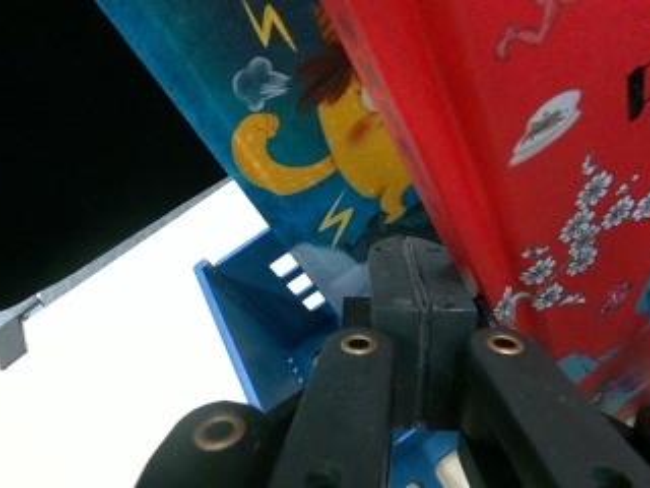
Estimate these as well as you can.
What distance is point [596, 84] from the camera at? Measure in millimeters. 71
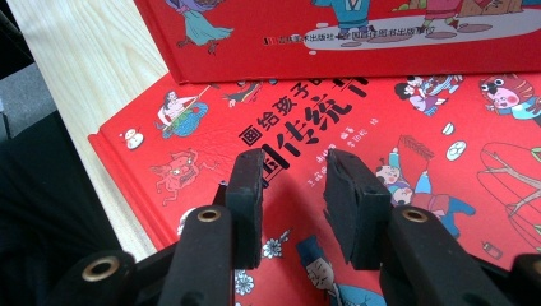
What distance is point [320, 102] from the camera at? Measure in millimeters. 131
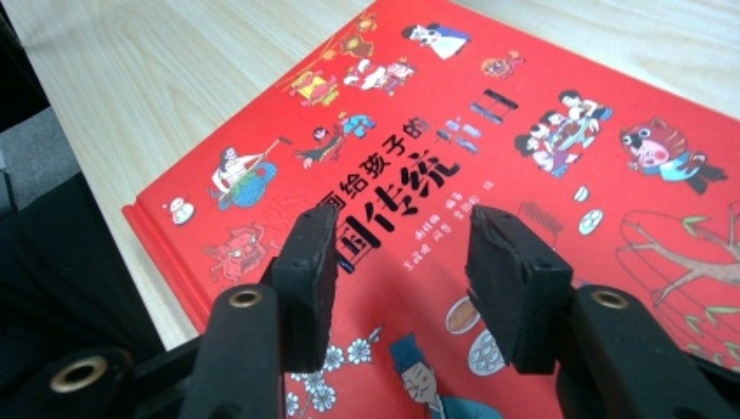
What distance is point [100, 261] from the camera at? Measure in millimeters. 253
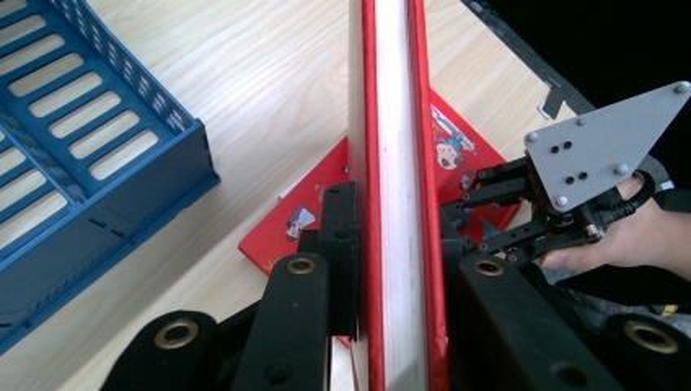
What distance is point [525, 160] from the camera at? Measure in millimeters. 250
